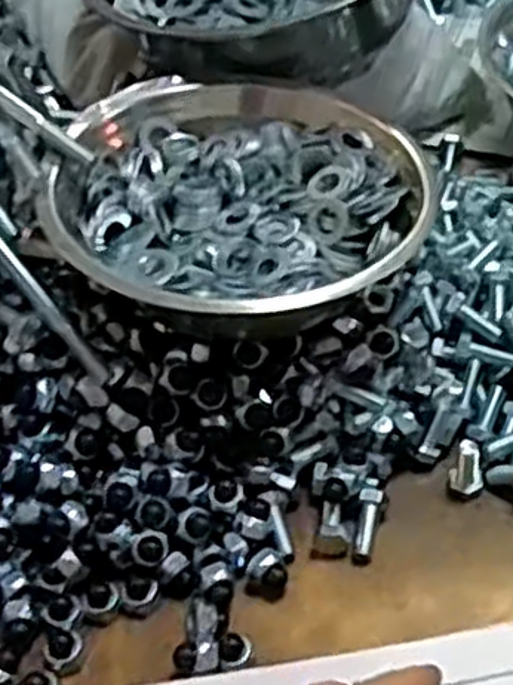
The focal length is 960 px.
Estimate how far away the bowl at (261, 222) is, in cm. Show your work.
Edges: (38, 192), (435, 220)
True span ≈ 19.8 cm
Apparent span = sqrt((435 - 38)^2 + (220 - 192)^2) = 398 px
Depth = focal length * true span / apparent span = 960 * 19.8 / 398 = 47.8 cm
